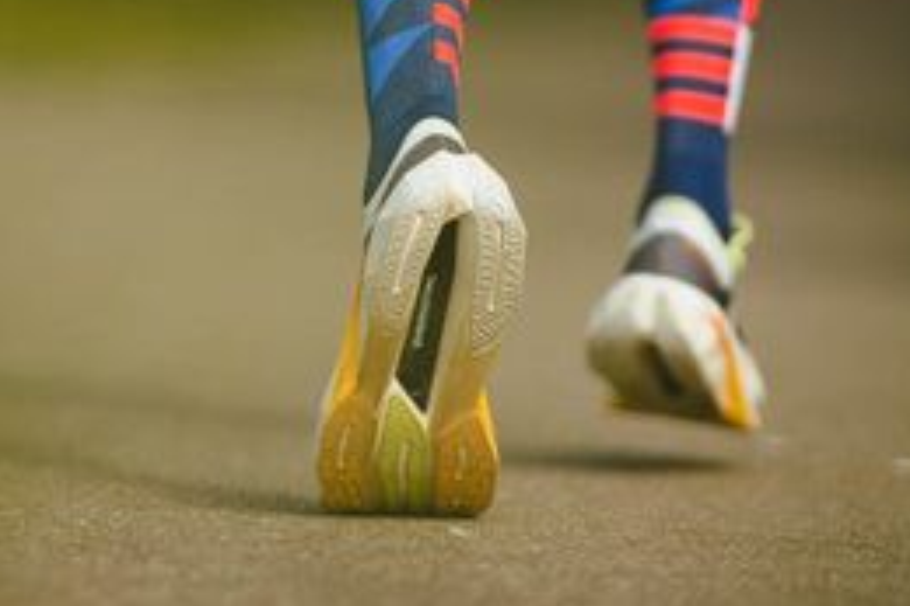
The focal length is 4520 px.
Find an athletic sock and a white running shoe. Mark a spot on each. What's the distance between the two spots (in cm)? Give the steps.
Athletic sock: at (411, 5), depth ≈ 258.5 cm
White running shoe: at (425, 338), depth ≈ 249.7 cm
Offset in the image plane ≈ 18.6 cm
Depth offset = 258.5 - 249.7 = 8.8 cm
Total distance = √(offset in the image plane² + depth offset²) = √(18.6² + 8.8²) = 20.6 cm
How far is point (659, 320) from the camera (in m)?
2.894
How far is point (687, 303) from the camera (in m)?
2.903
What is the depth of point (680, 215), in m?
2.979
